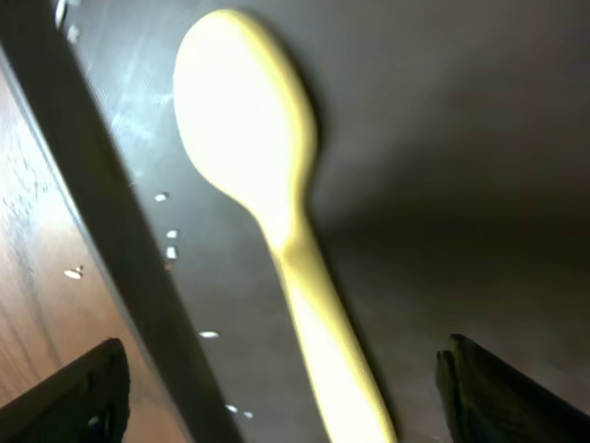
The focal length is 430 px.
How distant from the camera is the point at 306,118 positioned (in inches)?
4.50

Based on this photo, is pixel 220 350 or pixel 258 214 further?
pixel 220 350

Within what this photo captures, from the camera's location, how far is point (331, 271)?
13.5cm

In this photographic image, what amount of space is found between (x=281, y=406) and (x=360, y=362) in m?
0.039

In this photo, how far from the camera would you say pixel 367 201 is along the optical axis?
124mm

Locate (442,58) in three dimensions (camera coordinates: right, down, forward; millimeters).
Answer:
(36, -40, 106)

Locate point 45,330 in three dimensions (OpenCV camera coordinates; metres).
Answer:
(-0.105, 0.046, 0.174)

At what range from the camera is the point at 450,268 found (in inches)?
5.04

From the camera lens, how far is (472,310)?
13.2cm

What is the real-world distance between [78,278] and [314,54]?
0.120 metres

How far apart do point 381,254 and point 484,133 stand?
0.044 metres

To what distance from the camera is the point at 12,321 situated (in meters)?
0.175

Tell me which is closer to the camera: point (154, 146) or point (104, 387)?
point (104, 387)

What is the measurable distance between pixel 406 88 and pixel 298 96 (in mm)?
28

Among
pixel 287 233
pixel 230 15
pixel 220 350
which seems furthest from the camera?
pixel 220 350

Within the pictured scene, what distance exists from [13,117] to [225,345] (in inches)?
4.18

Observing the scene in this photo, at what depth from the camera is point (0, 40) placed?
110 mm

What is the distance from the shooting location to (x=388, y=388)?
15.0 cm

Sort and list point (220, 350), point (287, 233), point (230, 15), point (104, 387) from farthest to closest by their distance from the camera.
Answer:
point (220, 350) → point (287, 233) → point (230, 15) → point (104, 387)

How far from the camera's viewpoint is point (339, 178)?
0.401ft

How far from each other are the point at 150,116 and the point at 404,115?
2.84 inches

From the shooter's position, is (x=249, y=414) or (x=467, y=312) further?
(x=249, y=414)

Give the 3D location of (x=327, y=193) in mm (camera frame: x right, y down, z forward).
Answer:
(9, -8, 125)
